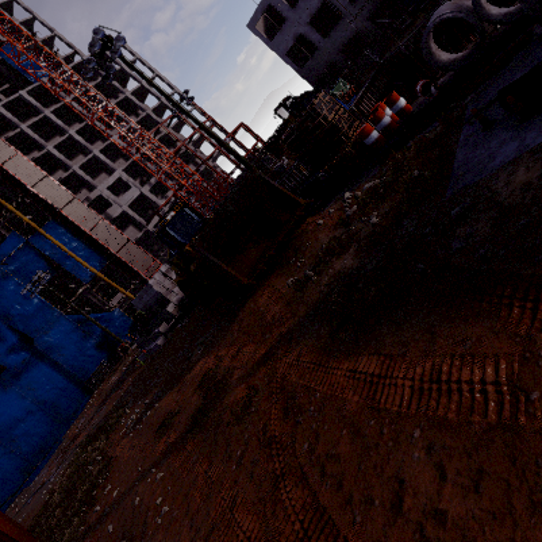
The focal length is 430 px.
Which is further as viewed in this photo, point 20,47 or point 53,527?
point 20,47

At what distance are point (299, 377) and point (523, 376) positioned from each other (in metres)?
4.32

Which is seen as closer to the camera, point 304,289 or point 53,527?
point 304,289

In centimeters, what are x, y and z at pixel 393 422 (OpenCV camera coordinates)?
(141, 170, 516)

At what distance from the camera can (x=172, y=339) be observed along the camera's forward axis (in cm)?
2436

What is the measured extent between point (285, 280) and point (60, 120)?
184 feet

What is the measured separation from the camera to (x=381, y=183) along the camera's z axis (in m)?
11.6

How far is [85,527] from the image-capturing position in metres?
13.3

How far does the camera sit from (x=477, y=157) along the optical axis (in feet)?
25.4

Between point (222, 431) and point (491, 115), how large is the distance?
27.7 ft

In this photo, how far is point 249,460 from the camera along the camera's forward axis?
7.53 m

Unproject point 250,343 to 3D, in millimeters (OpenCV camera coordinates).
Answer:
(-530, 1867, 11668)

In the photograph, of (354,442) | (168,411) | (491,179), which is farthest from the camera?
(168,411)

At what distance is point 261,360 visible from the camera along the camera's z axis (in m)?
10.2

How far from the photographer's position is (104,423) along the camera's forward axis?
943 inches

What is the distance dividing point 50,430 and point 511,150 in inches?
1847

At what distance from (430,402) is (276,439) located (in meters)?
3.06

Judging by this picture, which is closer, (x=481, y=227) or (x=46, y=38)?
(x=481, y=227)

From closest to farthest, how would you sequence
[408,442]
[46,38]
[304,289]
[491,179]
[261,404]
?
[408,442] < [491,179] < [261,404] < [304,289] < [46,38]

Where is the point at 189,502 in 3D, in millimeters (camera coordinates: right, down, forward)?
(-1485, 4187, 8431)

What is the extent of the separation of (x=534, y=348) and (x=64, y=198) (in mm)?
54068

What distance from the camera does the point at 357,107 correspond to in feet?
94.8

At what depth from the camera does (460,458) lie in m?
4.15
